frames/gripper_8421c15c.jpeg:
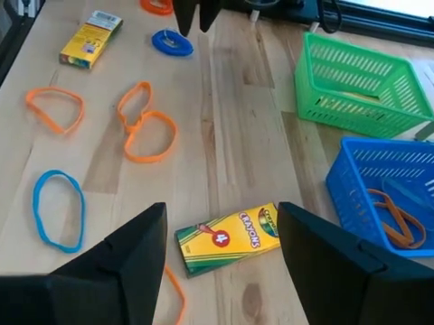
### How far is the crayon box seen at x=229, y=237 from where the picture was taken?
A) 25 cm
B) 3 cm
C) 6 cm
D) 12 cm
A)

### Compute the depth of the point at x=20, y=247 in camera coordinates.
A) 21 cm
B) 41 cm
A)

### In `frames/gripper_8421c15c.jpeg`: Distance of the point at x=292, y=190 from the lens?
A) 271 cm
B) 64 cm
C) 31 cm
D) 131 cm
C)

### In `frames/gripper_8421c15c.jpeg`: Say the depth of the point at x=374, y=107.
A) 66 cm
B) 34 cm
B)

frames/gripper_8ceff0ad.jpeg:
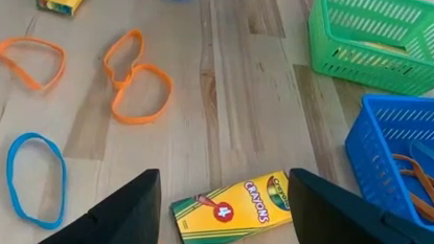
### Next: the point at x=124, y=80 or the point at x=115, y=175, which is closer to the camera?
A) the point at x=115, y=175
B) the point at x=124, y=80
A)

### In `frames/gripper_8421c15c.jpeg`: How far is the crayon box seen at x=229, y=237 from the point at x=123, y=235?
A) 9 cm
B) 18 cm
B)

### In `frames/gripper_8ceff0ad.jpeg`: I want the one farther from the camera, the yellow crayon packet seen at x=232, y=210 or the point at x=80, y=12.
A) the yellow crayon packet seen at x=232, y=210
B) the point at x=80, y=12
B)

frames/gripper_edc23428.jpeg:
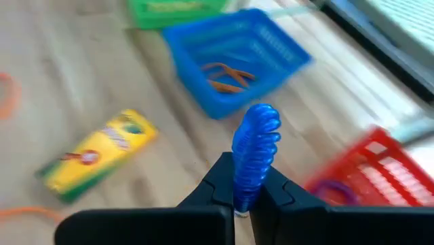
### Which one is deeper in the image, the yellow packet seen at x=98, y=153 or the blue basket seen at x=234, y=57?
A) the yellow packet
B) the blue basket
B)

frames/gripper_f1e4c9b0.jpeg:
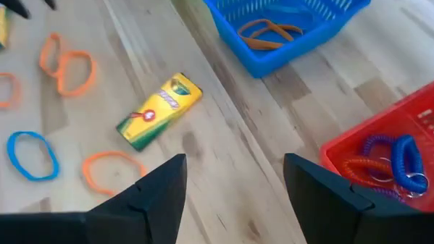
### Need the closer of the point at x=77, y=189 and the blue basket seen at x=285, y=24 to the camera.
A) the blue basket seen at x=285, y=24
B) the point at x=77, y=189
B)

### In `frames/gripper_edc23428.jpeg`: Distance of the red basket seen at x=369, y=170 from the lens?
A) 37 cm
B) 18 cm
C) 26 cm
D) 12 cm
C)

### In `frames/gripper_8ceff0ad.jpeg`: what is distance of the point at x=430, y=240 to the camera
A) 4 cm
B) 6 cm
B)

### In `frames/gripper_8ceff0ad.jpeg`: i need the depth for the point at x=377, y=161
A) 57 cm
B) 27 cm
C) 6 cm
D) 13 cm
B)

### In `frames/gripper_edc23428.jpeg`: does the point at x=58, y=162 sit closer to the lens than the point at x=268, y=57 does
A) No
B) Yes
B)

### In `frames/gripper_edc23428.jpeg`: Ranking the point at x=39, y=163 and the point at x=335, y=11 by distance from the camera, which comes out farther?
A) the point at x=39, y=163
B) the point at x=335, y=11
B)

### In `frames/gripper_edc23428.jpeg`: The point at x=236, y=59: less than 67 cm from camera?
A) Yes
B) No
A)

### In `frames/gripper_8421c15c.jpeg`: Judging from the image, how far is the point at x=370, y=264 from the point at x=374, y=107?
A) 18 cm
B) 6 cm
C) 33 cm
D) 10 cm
C)

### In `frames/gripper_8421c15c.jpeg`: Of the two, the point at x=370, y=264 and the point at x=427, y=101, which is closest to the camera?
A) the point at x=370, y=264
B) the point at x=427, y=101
A)

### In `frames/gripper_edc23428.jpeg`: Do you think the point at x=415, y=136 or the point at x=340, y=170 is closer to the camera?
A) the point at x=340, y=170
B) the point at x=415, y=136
A)

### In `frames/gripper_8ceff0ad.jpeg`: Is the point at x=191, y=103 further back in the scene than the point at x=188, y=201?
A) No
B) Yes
B)

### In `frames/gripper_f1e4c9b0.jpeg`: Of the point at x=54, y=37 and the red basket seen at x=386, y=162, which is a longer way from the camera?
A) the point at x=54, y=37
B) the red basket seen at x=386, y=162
A)

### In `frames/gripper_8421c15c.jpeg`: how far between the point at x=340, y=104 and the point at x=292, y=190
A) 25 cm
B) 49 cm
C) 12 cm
C)

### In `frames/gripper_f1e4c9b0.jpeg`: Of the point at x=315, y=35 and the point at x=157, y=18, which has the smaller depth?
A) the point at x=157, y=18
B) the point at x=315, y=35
B)

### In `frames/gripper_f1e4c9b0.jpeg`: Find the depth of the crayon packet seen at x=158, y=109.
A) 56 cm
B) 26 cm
B)

